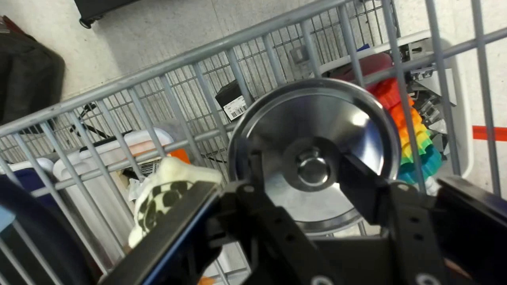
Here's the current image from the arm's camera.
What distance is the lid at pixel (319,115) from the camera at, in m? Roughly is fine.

The depth of the lid at pixel (319,115) is 0.16 meters.

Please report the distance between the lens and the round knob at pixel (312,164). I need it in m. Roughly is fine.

In this image, the depth of the round knob at pixel (312,164) is roughly 0.16 meters.

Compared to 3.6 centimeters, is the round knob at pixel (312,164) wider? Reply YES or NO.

NO

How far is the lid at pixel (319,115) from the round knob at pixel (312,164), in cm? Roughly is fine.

Taking depth into account, the lid at pixel (319,115) and the round knob at pixel (312,164) are 3 centimeters apart.

